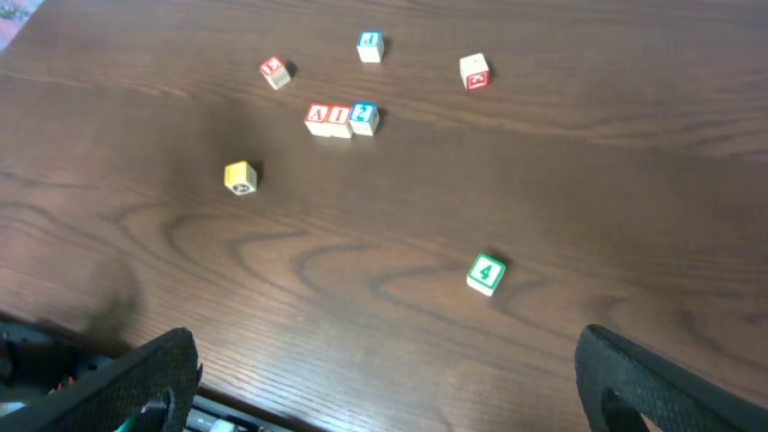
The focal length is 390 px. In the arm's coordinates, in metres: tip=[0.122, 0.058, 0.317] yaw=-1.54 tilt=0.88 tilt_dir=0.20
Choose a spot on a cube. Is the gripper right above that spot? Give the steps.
Cube: at (486, 271)
Where the gripper would land: (449, 383)
Gap right in the picture ~ 0.046 m
Gap up in the picture ~ 0.105 m
Picture right, in the arm's axes = (cos(yaw), sin(yaw)) = (cos(-1.54), sin(-1.54)) = (0.031, -1.000)
Picture up, in the arm's axes = (-sin(yaw), cos(yaw)) = (1.000, 0.031)
Move = gap right * picture right + gap up * picture up = 0.046 * (0.031, -1.000) + 0.105 * (1.000, 0.031) = (0.106, -0.043) m
New position = tip + move = (0.122, 0.058) + (0.106, -0.043) = (0.228, 0.015) m
Distance to move = sqrt(0.106**2 + (-0.043)**2) = 0.114 m
Lined up (within 0.02 m)? 0.114 >= 0.02, so no
